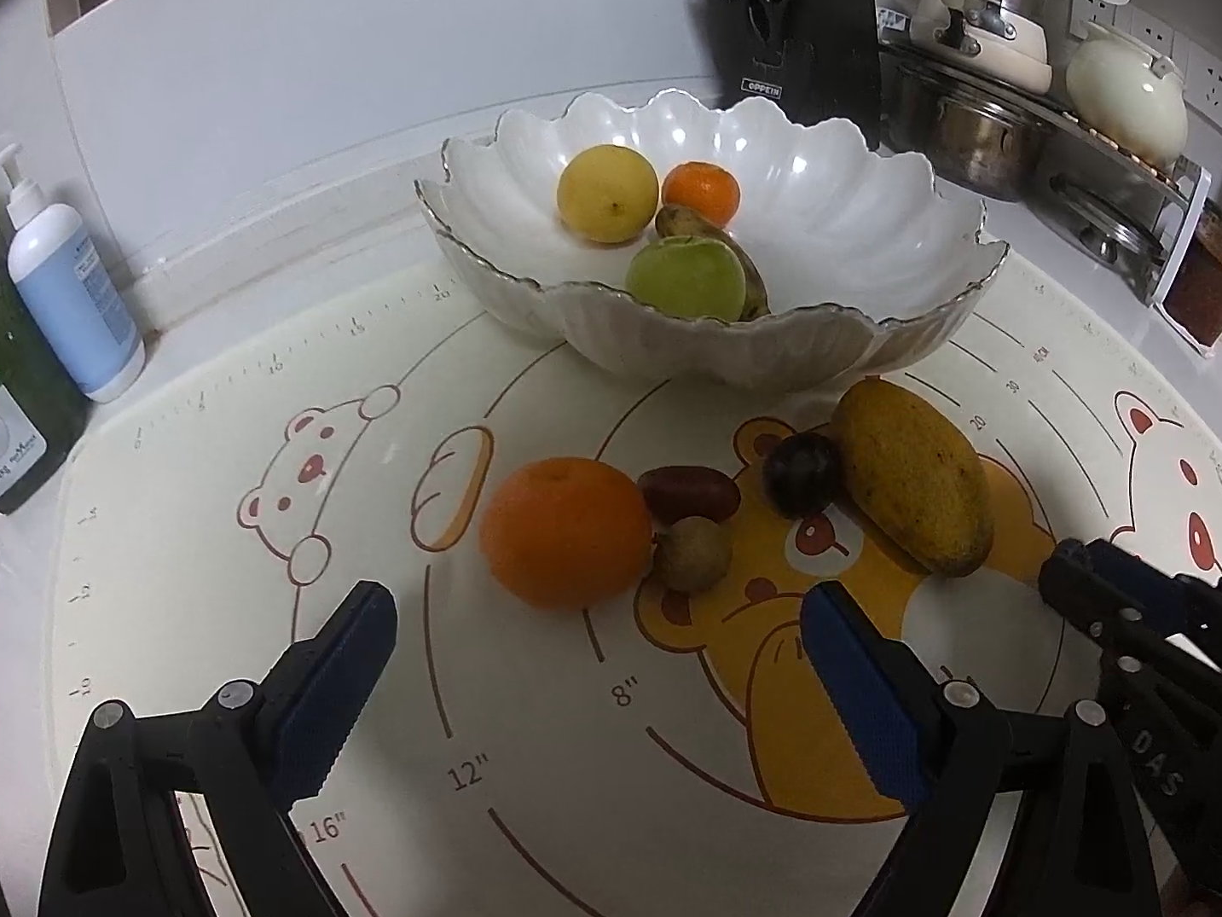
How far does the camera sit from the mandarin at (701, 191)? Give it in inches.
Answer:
The depth is 10.4 in.
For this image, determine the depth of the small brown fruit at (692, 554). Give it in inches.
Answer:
I'd say 5.7 in.
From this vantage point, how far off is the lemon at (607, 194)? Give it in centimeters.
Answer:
23.9 cm.
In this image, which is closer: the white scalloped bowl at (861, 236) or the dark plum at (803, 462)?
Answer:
Pretty sure it's the dark plum.
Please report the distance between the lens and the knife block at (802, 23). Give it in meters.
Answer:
Around 0.286 m.
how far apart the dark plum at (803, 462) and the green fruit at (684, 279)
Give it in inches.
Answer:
Best guess: 3.1 in.
